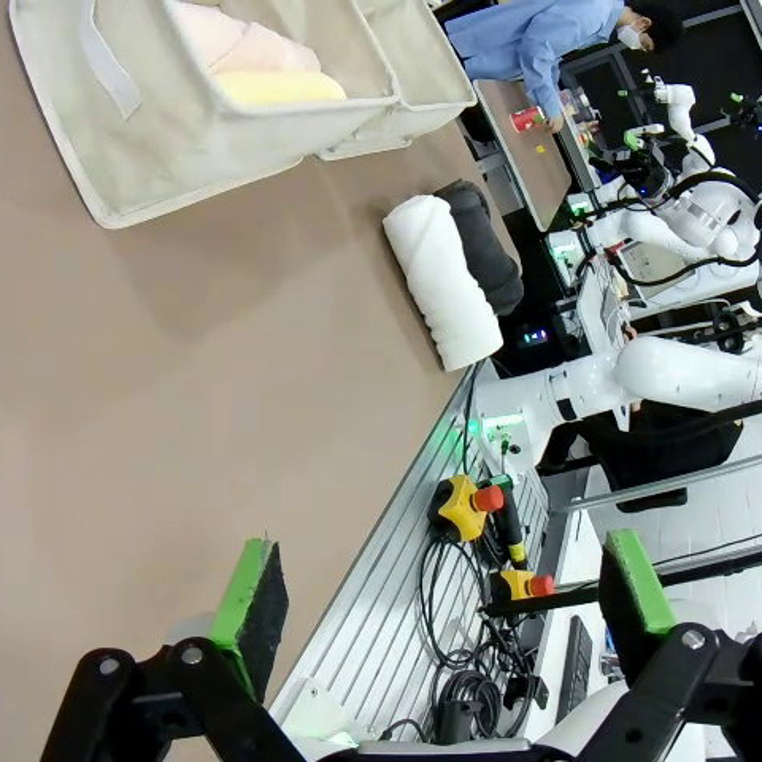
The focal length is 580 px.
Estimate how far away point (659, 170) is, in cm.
102.9
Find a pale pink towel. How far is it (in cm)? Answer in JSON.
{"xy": [229, 43], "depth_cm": 38.3}
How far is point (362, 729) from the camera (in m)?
0.58
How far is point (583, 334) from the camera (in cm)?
221.1
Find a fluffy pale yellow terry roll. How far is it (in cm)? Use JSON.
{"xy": [250, 88], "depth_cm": 39.5}
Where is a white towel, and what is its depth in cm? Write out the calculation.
Position in the image: (423, 234)
Endpoints: (409, 201), (477, 361)
Apparent span = √((477 − 409)² + (361 − 201)²) = 174 px
True span ≈ 20.8 cm
Depth = focal length × true span / apparent span = 580 × 20.8 / 174 = 69.3 cm
